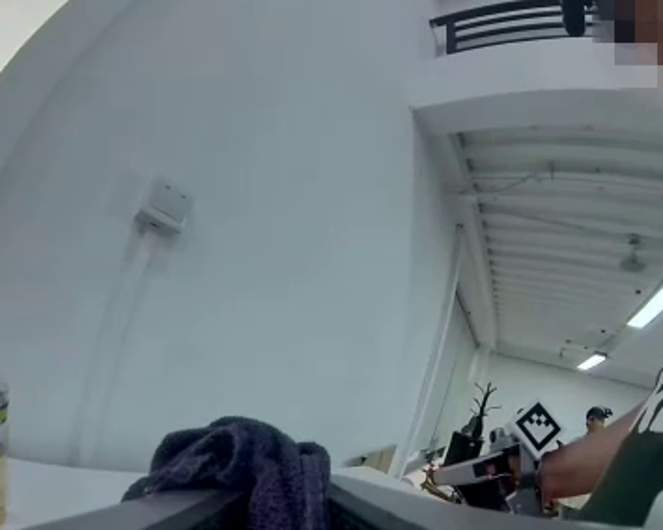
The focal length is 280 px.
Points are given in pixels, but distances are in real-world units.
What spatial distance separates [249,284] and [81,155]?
1.423 feet

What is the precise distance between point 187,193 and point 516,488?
0.707 m

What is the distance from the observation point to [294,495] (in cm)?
7.1

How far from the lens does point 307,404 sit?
0.821 metres

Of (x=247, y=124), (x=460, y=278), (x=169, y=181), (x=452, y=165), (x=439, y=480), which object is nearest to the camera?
(x=439, y=480)

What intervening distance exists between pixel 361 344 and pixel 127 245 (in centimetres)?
88.6

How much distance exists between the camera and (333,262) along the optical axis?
0.920 metres

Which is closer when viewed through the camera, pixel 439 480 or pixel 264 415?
pixel 439 480

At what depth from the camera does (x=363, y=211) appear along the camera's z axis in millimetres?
1068

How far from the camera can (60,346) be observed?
0.317 meters

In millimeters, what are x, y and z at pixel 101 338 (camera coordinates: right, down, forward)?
(-395, 109, 376)

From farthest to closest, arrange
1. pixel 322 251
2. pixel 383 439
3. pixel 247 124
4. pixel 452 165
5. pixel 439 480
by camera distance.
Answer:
1. pixel 452 165
2. pixel 383 439
3. pixel 322 251
4. pixel 247 124
5. pixel 439 480

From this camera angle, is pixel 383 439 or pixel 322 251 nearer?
pixel 322 251

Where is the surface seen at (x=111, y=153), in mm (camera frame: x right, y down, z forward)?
(-368, -219, 407)

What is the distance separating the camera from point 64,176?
341 mm

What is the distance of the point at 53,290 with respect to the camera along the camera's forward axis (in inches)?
12.53

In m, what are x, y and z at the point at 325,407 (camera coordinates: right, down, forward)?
(-0.008, 0.497, 0.903)

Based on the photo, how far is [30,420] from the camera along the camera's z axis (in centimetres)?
24.8

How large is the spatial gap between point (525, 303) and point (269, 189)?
3.773 metres

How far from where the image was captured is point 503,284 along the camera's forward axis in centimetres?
323.8

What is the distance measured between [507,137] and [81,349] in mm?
2260

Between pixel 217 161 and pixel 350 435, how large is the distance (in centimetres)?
111.1

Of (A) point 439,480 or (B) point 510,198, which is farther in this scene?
(B) point 510,198
